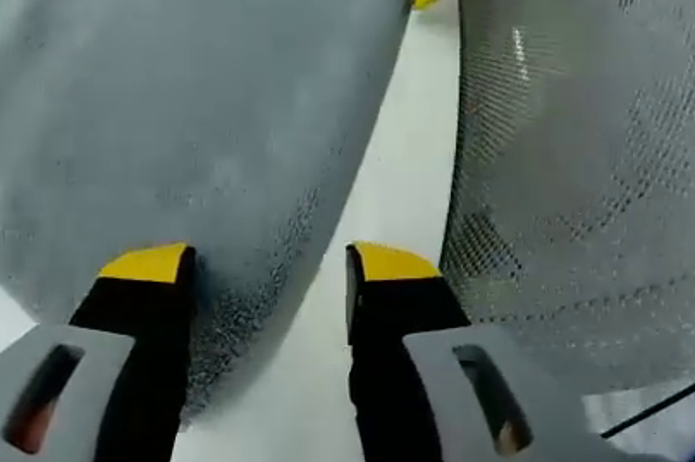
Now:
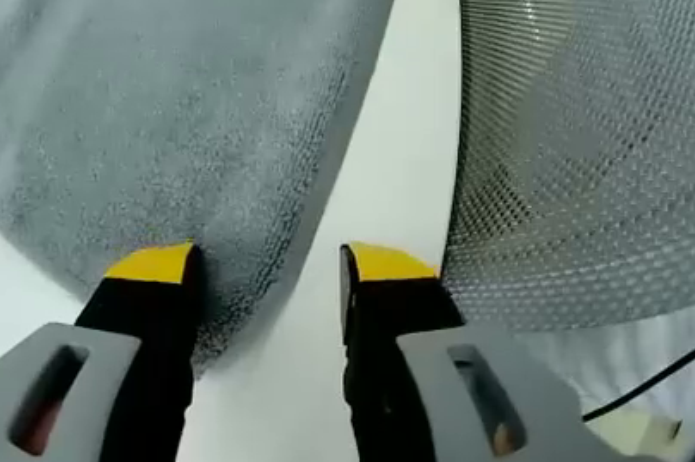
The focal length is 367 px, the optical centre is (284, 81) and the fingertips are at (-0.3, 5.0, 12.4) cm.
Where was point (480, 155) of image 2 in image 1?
[468, 205]
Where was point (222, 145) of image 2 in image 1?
[220, 193]
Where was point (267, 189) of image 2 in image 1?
[266, 230]
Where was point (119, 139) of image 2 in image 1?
[116, 182]
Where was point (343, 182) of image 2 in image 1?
[341, 231]
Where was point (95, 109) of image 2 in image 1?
[92, 145]
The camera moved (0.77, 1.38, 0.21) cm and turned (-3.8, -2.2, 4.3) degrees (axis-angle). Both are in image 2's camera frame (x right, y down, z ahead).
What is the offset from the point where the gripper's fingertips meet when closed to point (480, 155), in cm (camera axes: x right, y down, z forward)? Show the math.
Same point in image 1: (468, 205)
Lens distortion: too large to triangulate
Depth ≈ 13.9 cm
Right of the camera ≈ 8.4 cm
Down from the camera ≈ 3.2 cm
From the fingertips = (right, down, depth) − fingertips = (8.4, 3.2, 13.9) − (-0.3, 5.0, 12.4) = (8.7, -1.8, 1.5) cm
Would the fingertips close on that exact spot? no
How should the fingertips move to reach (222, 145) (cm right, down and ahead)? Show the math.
Same point in image 1: (220, 193)
Lens distortion: too large to triangulate
Depth ≈ 14.9 cm
Right of the camera = (x − centre x) × depth ÷ focal length = (222 − 284) × 14.9 ÷ 367 = -2.5 cm
Down from the camera = (y − centre y) × depth ÷ focal length = (145 − 81) × 14.9 ÷ 367 = 2.6 cm
From the fingertips = (right, down, depth) − fingertips = (-2.5, 2.6, 14.9) − (-0.3, 5.0, 12.4) = (-2.2, -2.4, 2.5) cm
Would the fingertips close on that exact spot? no
